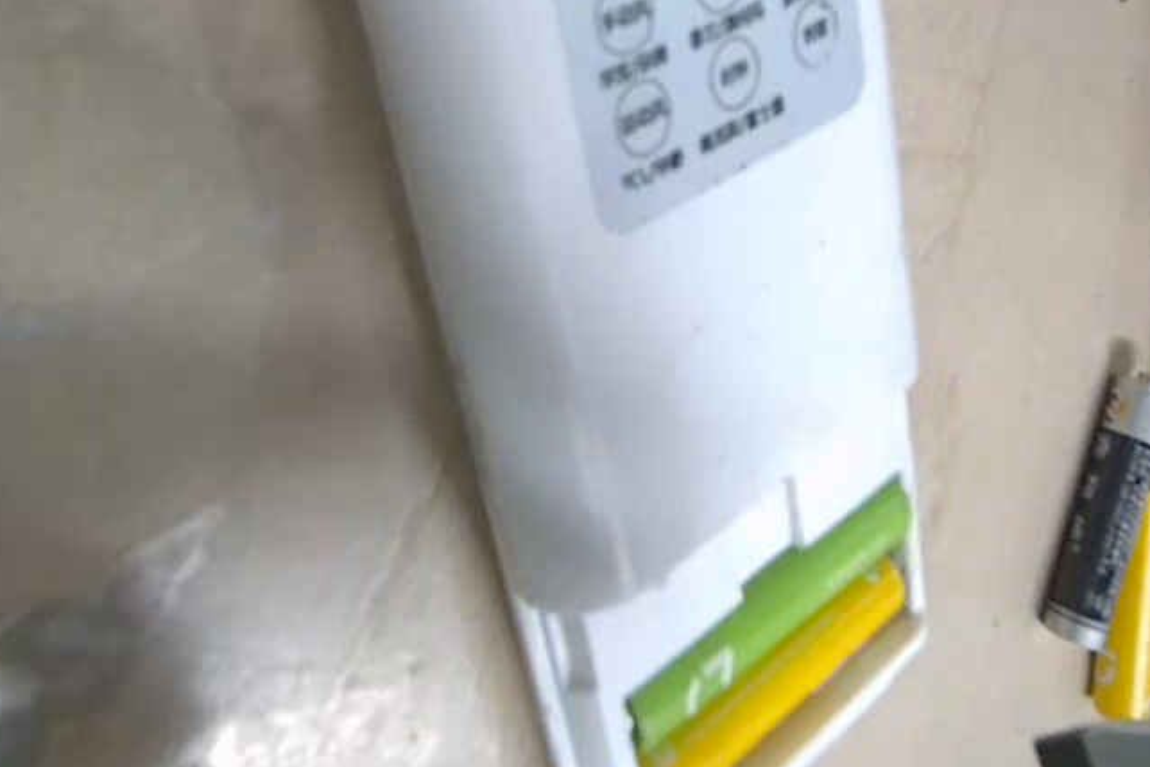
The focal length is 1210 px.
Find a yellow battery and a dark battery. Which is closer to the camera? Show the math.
Yellow battery: pixel (737, 721), depth ≈ 13.2 cm
Dark battery: pixel (1118, 473), depth ≈ 19.8 cm
Compare the depths: 13.2 < 19.8
Closer: yellow battery
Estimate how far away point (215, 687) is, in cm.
10.5
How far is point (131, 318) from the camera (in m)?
0.095
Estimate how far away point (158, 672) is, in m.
0.101
